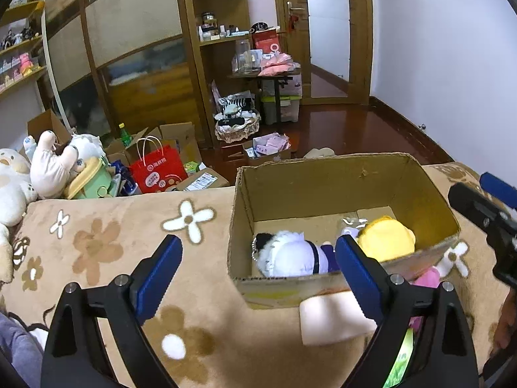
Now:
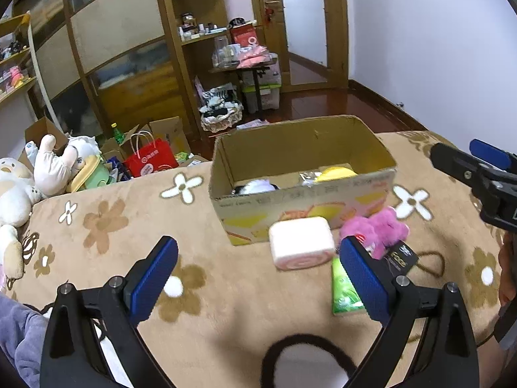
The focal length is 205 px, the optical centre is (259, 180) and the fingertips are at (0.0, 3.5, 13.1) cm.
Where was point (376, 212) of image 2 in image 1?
[420, 276]
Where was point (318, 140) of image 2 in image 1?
[364, 181]
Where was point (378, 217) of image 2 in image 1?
[424, 284]
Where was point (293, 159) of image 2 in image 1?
[330, 200]
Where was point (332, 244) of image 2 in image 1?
[374, 327]
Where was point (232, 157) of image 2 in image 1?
[256, 195]
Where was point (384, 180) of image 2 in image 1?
[445, 248]
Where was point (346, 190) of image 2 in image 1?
[405, 263]
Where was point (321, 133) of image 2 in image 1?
[370, 172]
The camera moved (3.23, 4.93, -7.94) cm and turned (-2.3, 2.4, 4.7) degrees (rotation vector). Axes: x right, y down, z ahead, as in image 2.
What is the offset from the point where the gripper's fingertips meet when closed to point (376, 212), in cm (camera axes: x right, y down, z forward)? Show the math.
Same point in image 1: (420, 276)
Lens distortion: too large to triangulate
Depth ~ 27.8 cm
Right of the camera ~ 18.2 cm
Down from the camera ~ 5.0 cm
Offset = (right, down, depth) - fingertips = (18.2, 5.0, 27.8) - (0.0, 3.5, 13.1) = (18.2, 1.5, 14.7) cm
Is that point where the fingertips would close? no
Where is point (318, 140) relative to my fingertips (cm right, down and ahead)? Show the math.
Same point in image 1: (364, 181)
Lens distortion: too large to triangulate
Depth ~ 35.0 cm
Right of the camera ~ 10.7 cm
Down from the camera ~ -7.1 cm
Offset = (right, down, depth) - fingertips = (10.7, -7.1, 35.0) - (0.0, 3.5, 13.1) = (10.7, -10.6, 21.9) cm
Is that point where the fingertips would close? no
